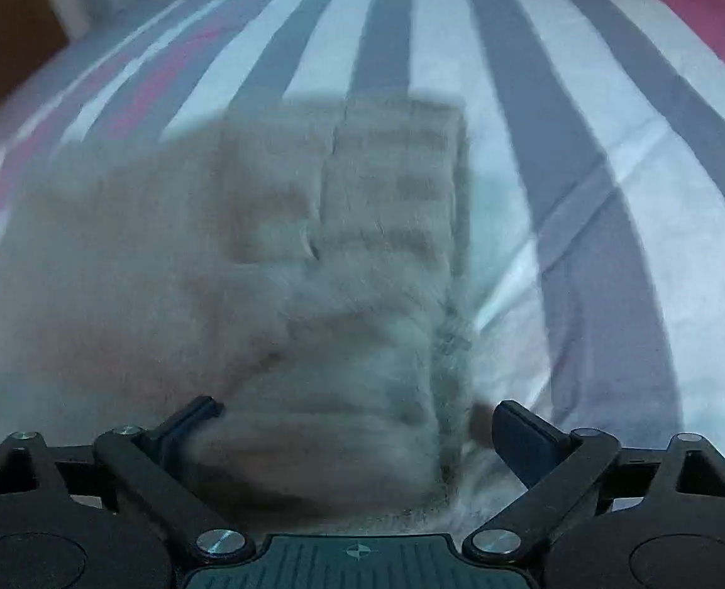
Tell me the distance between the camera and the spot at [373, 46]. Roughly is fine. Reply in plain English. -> That's 33 centimeters.
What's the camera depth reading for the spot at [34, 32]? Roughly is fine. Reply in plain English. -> Close to 148 centimeters.
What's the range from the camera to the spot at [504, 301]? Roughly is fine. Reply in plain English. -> It's roughly 16 centimeters from the lens.
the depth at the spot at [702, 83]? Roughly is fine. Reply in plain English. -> 23 centimeters, roughly.
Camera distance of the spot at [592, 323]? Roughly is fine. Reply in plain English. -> Looks like 15 centimeters.
